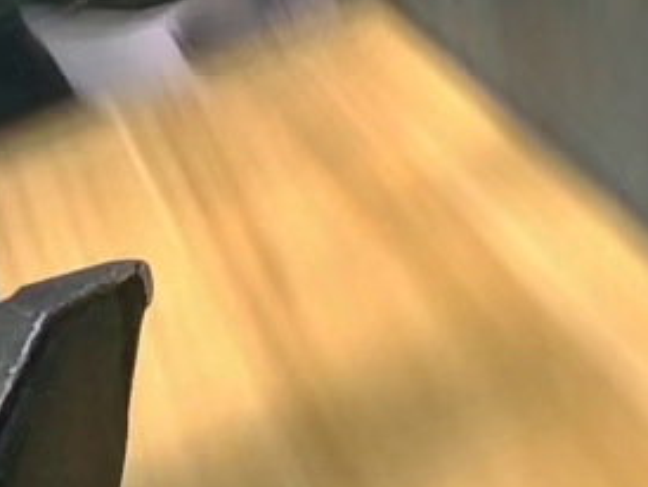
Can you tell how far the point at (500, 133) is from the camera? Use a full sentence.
The depth of the point at (500, 133) is 19.6 inches.
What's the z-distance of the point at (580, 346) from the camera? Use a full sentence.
The point at (580, 346) is at a depth of 15.0 inches.
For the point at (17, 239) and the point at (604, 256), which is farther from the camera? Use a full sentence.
Seen from the camera, of the point at (17, 239) and the point at (604, 256) the further one is the point at (17, 239).
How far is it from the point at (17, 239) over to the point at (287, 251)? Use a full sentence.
The straight-line distance between the point at (17, 239) and the point at (287, 251) is 6.2 inches.
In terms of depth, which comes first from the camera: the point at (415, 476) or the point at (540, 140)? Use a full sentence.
Comparing the point at (415, 476) and the point at (540, 140), the smaller distance from the camera belongs to the point at (415, 476).
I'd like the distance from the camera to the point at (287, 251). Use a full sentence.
In this image, the depth of the point at (287, 251) is roughly 18.1 inches.
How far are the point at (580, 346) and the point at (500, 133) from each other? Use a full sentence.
Between the point at (580, 346) and the point at (500, 133), the distance is 6.1 inches.
